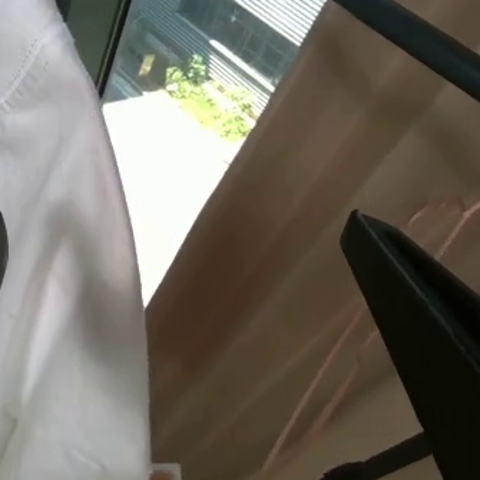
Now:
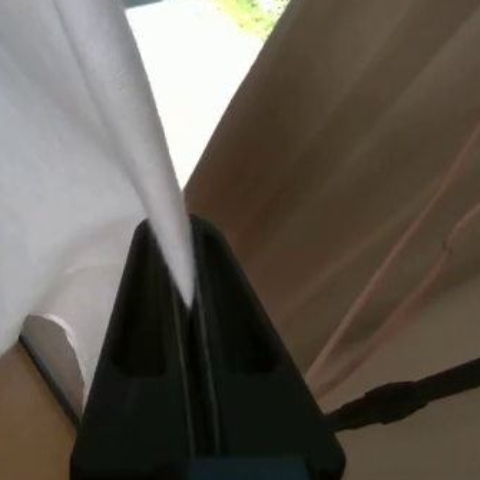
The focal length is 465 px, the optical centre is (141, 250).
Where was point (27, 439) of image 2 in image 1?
out of view
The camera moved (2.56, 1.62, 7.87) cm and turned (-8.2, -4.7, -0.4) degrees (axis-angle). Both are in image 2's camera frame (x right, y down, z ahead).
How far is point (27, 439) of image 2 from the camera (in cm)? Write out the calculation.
Match in image 1: out of view, so can't triangulate
Depth ≈ 110.9 cm
